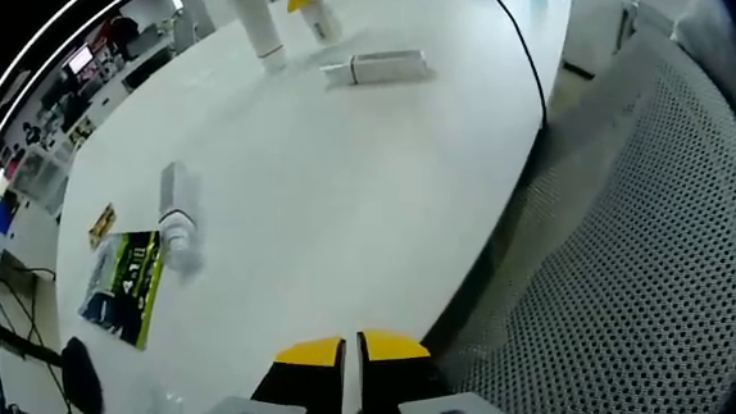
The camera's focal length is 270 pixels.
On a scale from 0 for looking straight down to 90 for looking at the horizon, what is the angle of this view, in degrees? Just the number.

36

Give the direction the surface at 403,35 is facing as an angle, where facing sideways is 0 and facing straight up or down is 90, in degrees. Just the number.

90

